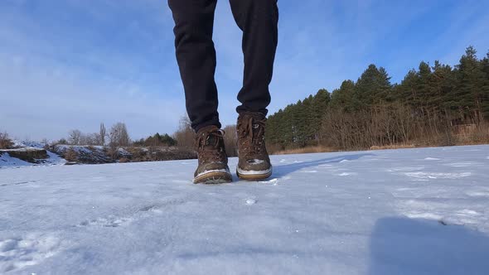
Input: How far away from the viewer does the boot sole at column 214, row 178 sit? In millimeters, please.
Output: 913 mm
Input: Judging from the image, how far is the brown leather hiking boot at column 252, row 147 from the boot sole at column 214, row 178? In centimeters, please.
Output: 16.9 cm
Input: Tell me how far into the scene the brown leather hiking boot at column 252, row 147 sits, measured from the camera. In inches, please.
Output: 39.7 in
